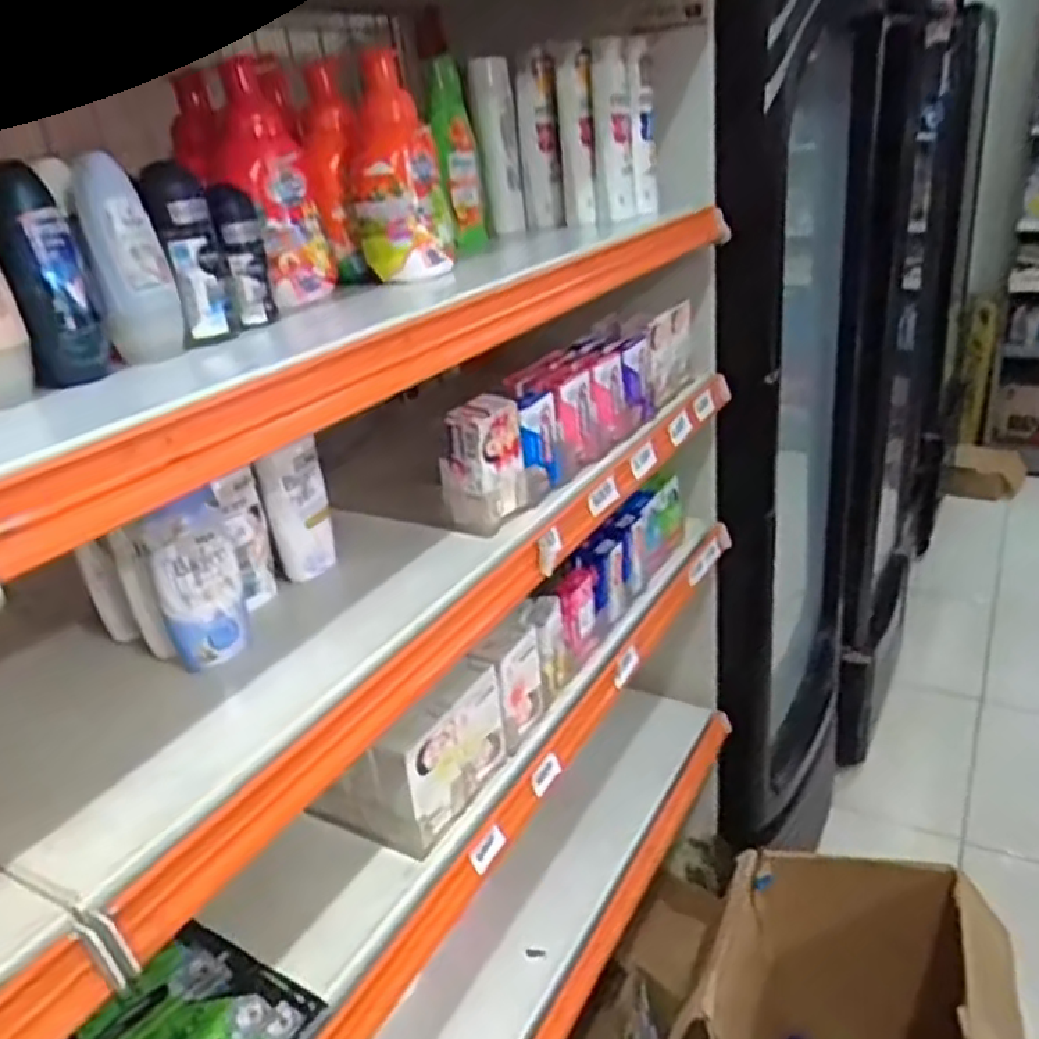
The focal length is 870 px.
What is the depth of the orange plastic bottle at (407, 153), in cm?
66.8
